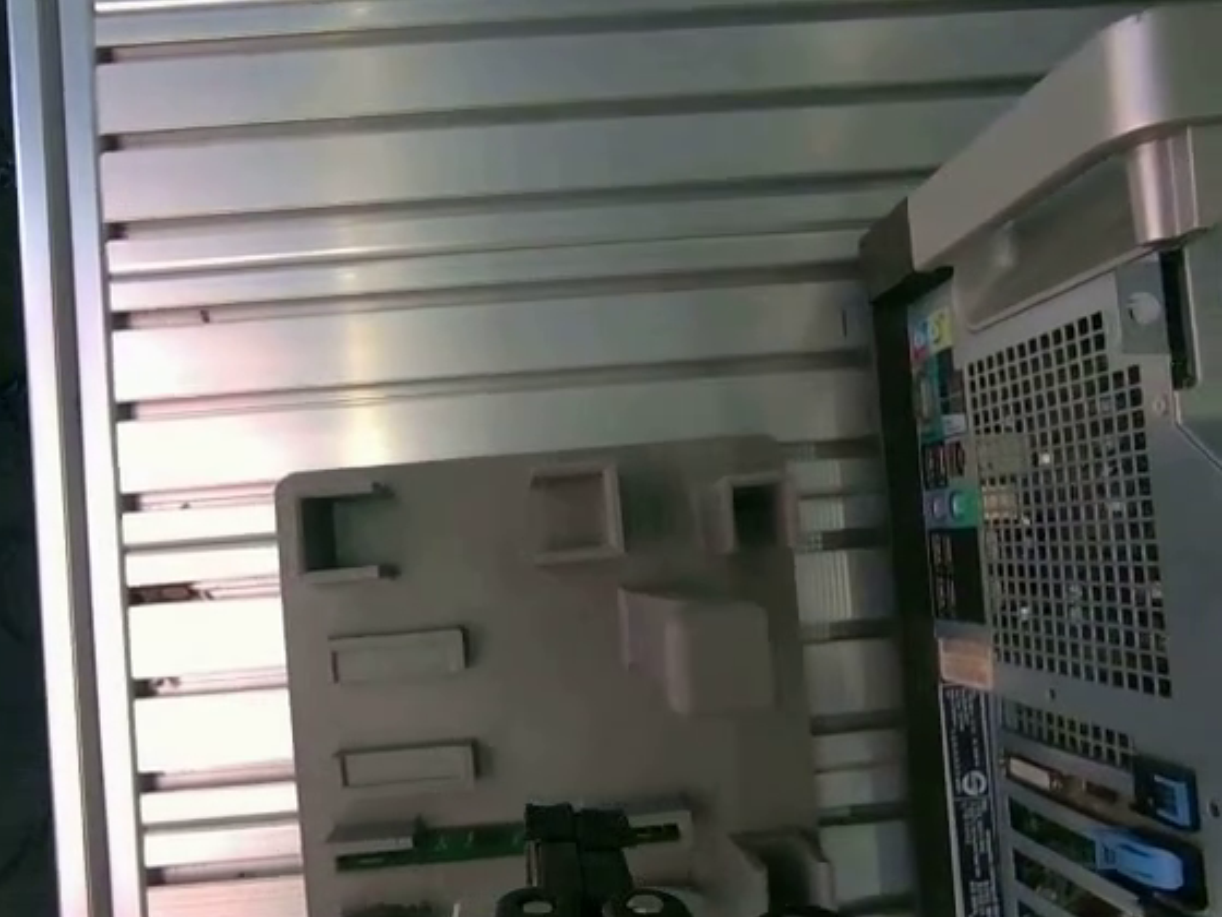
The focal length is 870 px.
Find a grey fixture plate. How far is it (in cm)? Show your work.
Pixel: (526, 701)
Endpoints: (290, 719), (803, 676)
Size in the image = sqrt((803 - 290)^2 + (719 - 676)^2) = 515 px
Physical size ≈ 21.7 cm
Distance from the camera = focal length * physical size / size in the image = 870 * 21.7 / 515 = 36.7 cm
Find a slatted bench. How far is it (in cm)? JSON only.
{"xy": [481, 221], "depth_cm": 37.7}
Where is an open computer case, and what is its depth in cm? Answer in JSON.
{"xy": [1070, 415], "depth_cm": 26.8}
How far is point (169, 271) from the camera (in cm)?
37.4
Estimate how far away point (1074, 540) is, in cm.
26.7
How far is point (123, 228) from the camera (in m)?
0.38
